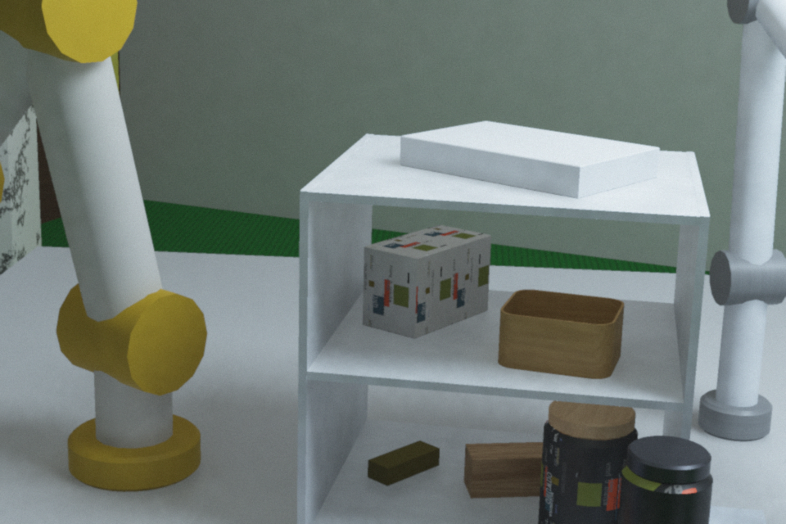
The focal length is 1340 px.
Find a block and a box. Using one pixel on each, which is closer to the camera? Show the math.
Block: pixel (503, 469), depth ≈ 126.9 cm
Box: pixel (530, 158), depth ≈ 112.7 cm
Comparison: 112.7 < 126.9
Closer: box
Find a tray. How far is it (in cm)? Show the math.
Pixel: (561, 337)
Edges: (499, 327), (620, 340)
Apparent span = √((620 - 499)² + (340 - 327)²) = 122 px
Physical span ≈ 10.5 cm
Depth = focal length × physical span / apparent span = 1340 × 10.5 / 122 = 115.3 cm
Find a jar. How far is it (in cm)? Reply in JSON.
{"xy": [584, 462], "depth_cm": 114.5}
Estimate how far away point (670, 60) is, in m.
4.373
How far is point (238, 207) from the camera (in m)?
5.141
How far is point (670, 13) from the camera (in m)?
4.339
